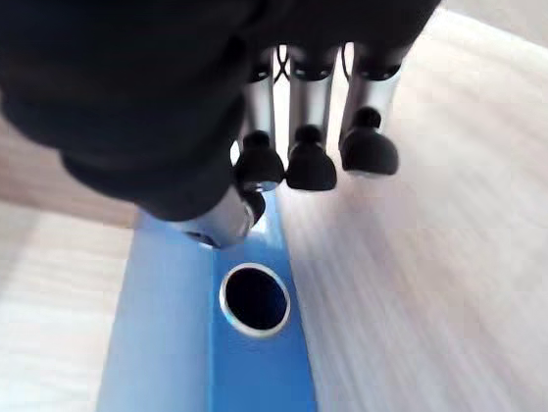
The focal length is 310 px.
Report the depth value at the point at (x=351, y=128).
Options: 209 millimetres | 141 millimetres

141 millimetres

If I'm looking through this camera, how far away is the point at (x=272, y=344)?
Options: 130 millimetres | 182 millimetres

130 millimetres

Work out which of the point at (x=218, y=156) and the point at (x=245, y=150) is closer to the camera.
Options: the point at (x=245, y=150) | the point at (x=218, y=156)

the point at (x=218, y=156)

